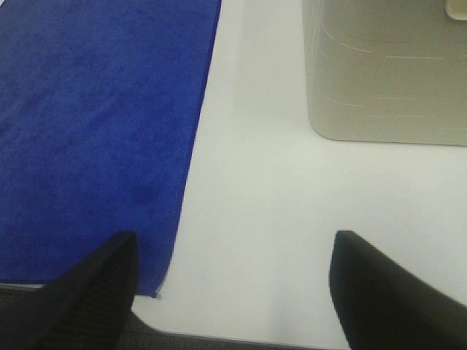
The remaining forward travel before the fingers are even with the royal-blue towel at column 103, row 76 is 14.4 inches.
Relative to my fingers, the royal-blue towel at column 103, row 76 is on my left.
